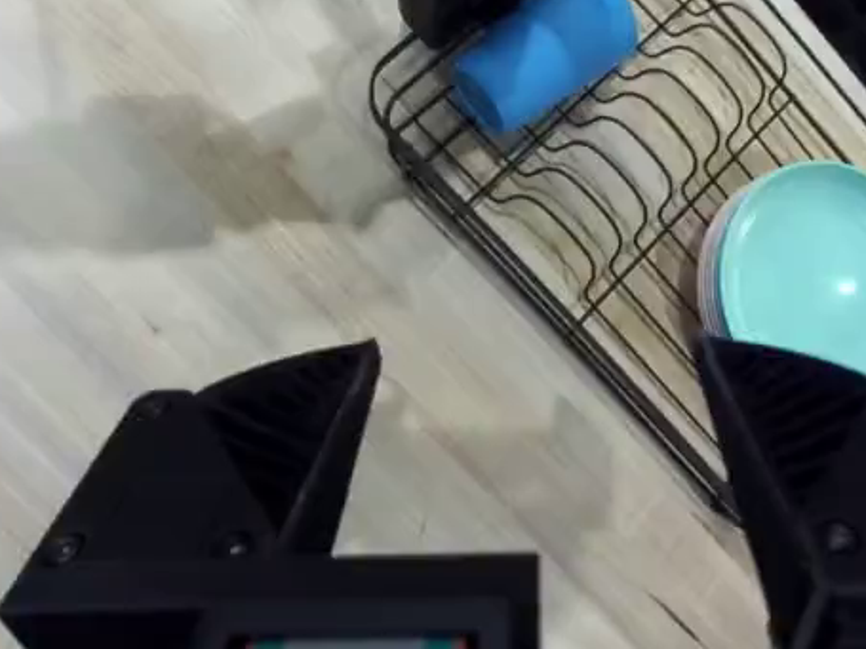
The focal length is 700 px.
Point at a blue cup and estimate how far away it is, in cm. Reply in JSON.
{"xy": [564, 39], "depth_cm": 41.6}
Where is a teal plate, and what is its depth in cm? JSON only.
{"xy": [826, 261], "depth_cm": 49.0}
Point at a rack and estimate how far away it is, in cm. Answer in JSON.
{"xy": [581, 198], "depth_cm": 49.3}
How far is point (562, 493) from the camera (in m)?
0.462
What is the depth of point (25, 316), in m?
0.391
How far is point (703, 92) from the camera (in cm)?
52.8
